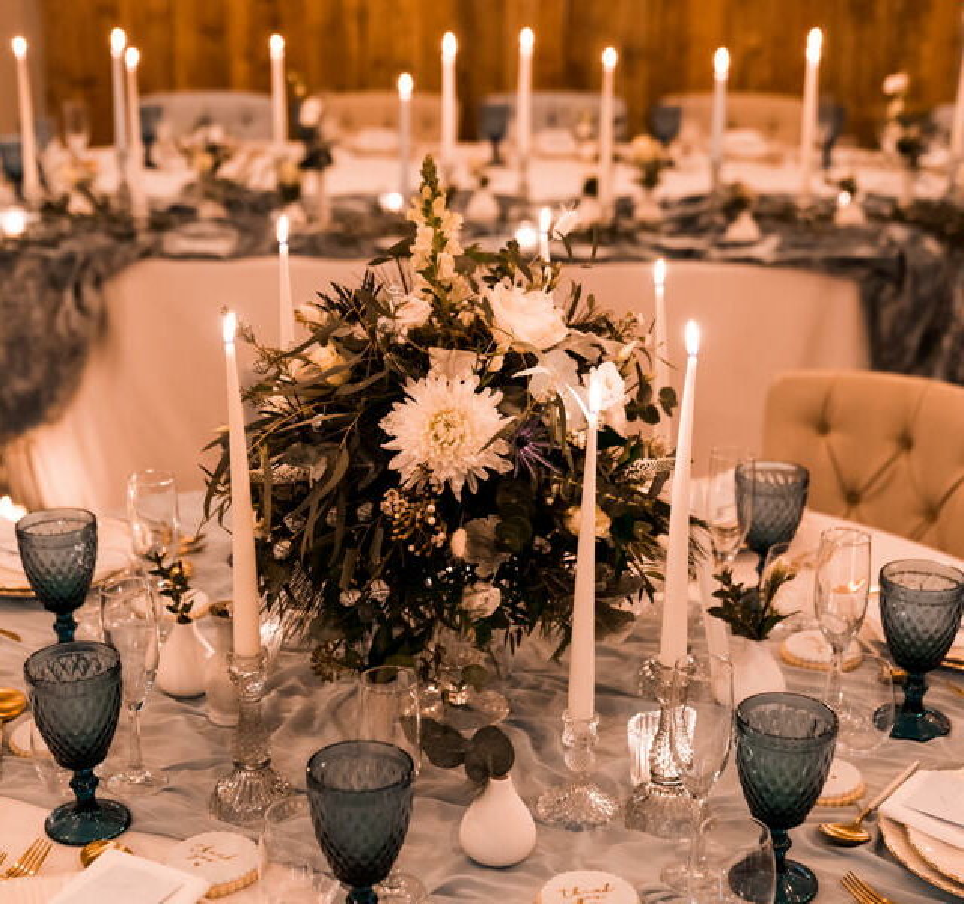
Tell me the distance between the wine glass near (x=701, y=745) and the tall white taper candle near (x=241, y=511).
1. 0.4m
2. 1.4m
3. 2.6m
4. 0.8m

1.

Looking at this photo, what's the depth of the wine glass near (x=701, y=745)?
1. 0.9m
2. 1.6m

2.

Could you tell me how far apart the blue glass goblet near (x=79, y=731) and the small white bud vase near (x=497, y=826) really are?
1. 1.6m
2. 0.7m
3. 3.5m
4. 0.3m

4.

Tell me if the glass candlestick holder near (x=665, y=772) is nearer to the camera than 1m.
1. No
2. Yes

1.

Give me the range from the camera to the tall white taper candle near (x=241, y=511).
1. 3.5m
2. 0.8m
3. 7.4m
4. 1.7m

4.

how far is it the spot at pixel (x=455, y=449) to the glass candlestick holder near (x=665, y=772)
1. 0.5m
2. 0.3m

2.

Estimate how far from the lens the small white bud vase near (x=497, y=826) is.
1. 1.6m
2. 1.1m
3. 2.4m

1.

